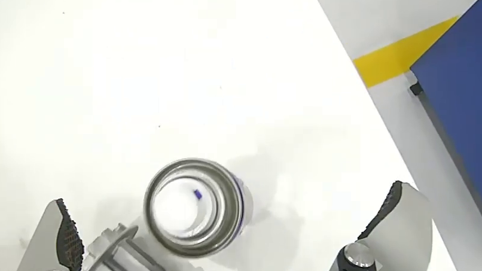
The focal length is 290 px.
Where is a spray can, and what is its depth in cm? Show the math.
Position in the image: (196, 207)
Edges: (161, 244), (227, 170)
Span in the image = sqrt((227 - 161)^2 + (244 - 170)^2) = 99 px
Physical span ≈ 4.1 cm
Depth = focal length * physical span / span in the image = 290 * 4.1 / 99 = 12.0 cm
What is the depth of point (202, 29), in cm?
22.7
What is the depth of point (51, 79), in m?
0.244
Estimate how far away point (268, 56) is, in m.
0.217
